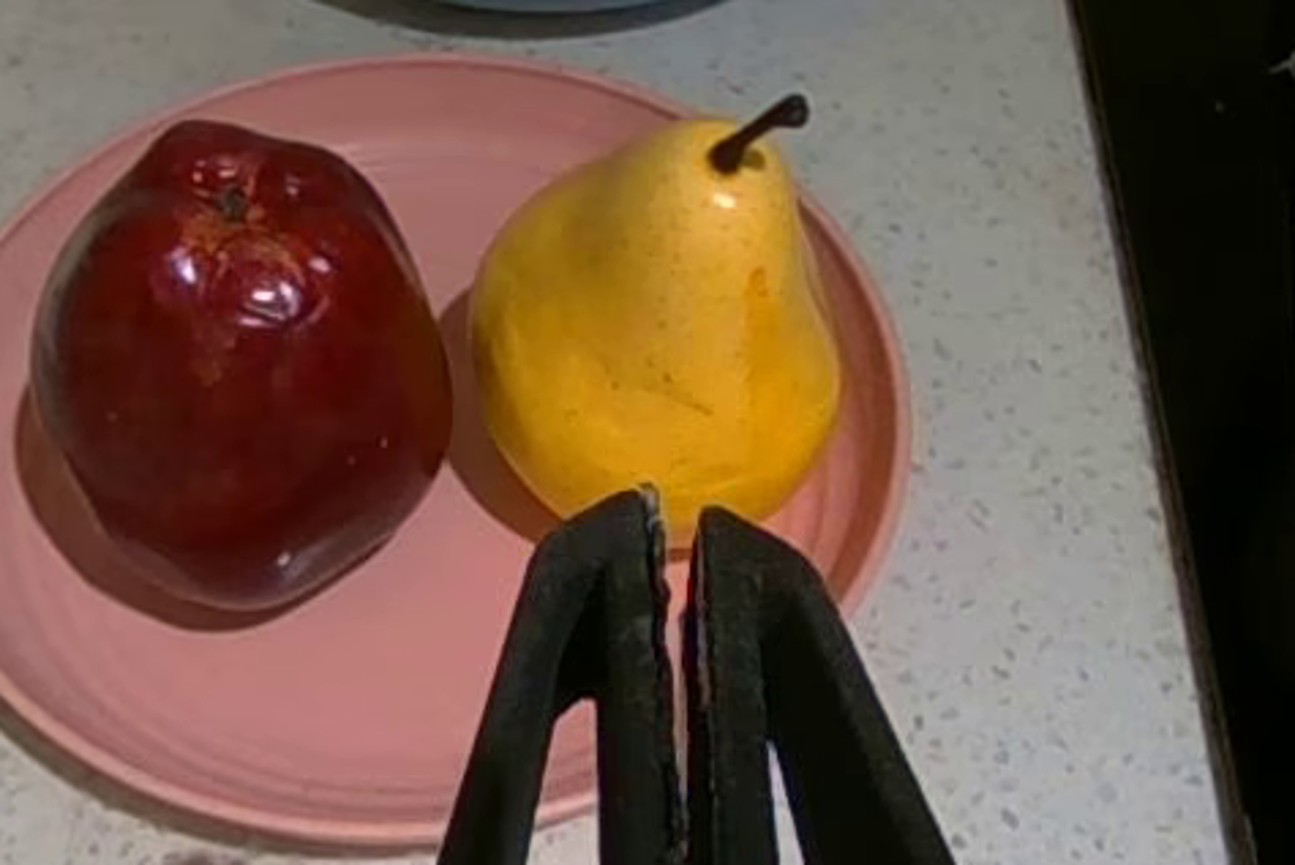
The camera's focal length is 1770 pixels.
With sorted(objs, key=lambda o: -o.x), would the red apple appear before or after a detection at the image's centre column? after
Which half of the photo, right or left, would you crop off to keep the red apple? right
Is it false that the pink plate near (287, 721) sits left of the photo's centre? no
